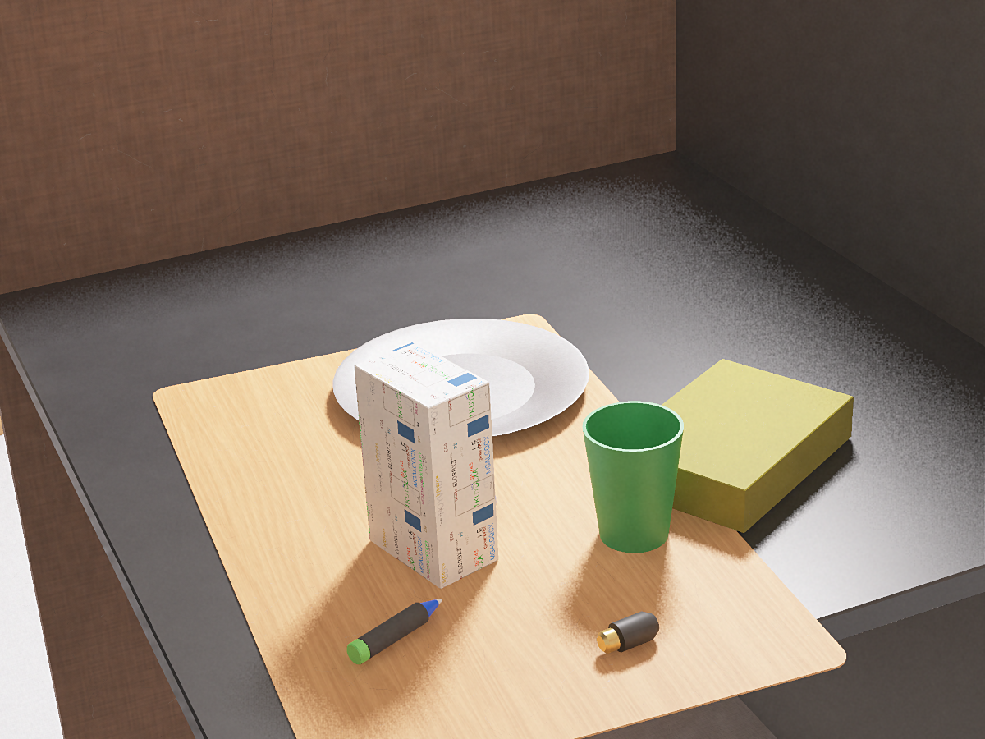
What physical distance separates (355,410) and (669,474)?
1.194ft

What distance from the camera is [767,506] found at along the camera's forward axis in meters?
1.556

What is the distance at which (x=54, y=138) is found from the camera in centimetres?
198.0

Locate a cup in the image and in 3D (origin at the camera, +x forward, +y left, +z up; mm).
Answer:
(633, 475), at (1469, -113, -86)

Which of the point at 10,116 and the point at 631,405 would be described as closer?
the point at 631,405

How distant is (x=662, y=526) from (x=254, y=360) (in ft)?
1.760

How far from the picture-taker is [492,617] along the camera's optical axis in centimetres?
144.4

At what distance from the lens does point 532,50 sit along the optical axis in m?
2.178

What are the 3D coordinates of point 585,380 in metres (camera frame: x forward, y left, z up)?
(1.749, -0.089, -0.011)

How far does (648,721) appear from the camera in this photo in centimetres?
248.9

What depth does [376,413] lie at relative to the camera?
1468 mm

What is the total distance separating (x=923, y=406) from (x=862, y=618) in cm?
33.5

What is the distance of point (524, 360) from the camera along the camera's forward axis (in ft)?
5.958

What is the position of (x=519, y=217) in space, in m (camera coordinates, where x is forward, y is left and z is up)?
(2.155, -0.032, 0.180)

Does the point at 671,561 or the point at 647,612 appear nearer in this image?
the point at 647,612

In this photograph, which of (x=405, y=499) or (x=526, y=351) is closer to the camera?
(x=405, y=499)

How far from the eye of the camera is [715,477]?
1.533 m

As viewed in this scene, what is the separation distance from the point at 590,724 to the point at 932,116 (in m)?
0.792
